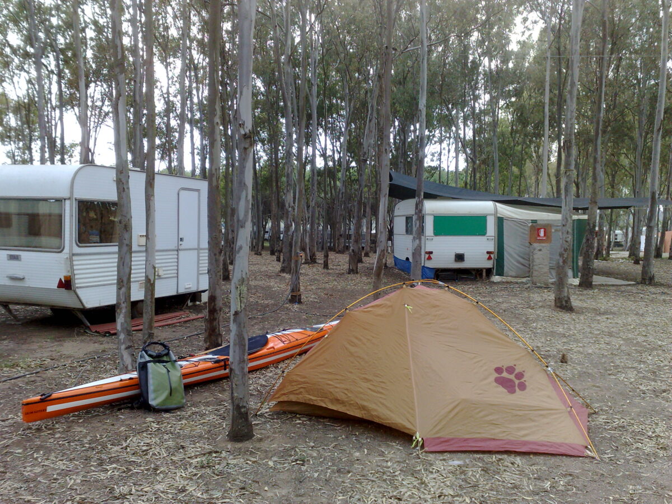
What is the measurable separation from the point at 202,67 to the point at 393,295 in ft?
54.3

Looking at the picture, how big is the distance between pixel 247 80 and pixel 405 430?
3059 mm

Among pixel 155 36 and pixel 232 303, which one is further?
pixel 155 36

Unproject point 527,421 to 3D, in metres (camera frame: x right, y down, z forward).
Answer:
(1.62, 1.43, 4.10)

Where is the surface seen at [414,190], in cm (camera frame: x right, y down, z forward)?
(241, -189, 1483)

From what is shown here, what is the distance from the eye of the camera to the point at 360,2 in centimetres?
1691

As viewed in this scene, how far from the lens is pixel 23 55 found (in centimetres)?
1812

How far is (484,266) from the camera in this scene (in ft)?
47.9

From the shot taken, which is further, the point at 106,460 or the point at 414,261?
the point at 414,261

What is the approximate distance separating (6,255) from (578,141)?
84.4 ft

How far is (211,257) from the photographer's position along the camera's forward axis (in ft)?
20.2

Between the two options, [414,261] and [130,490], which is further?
[414,261]

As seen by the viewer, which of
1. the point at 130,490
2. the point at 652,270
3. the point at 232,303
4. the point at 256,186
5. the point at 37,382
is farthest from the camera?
the point at 256,186

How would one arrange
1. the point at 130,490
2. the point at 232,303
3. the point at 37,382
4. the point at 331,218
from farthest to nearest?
the point at 331,218, the point at 37,382, the point at 232,303, the point at 130,490

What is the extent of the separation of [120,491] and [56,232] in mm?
5029

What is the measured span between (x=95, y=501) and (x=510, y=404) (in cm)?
325

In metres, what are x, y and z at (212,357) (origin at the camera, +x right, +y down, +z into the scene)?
(-1.41, 1.20, 5.52)

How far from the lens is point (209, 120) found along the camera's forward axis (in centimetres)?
611

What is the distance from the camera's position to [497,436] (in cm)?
393

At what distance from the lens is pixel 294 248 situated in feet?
36.3

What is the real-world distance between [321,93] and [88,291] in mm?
19465

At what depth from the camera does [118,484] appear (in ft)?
10.7

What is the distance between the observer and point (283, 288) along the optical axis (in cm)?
1277
